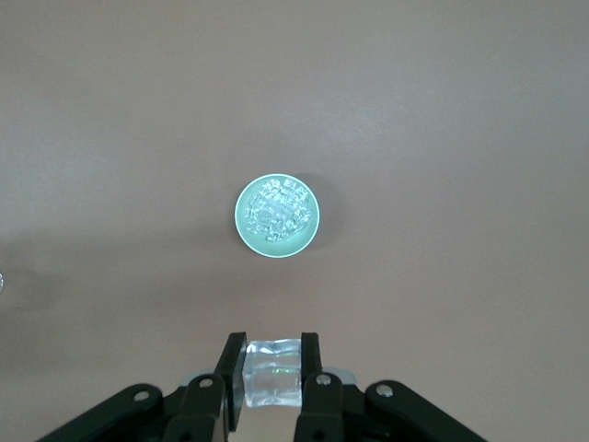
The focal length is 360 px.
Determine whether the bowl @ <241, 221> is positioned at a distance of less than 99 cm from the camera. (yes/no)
yes
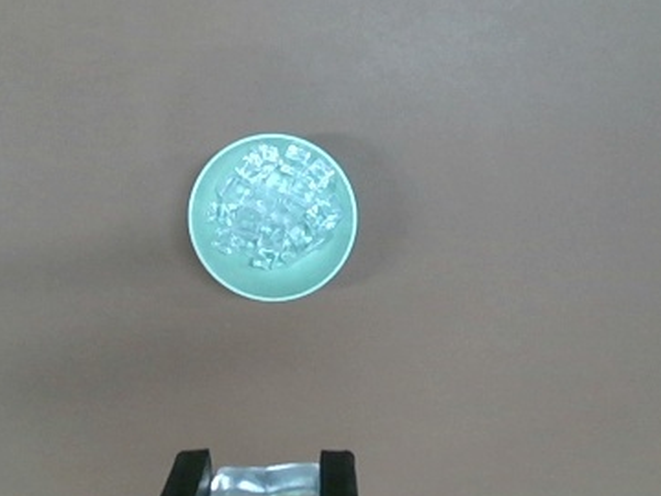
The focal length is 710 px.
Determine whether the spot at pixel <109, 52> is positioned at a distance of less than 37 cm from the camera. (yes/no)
no
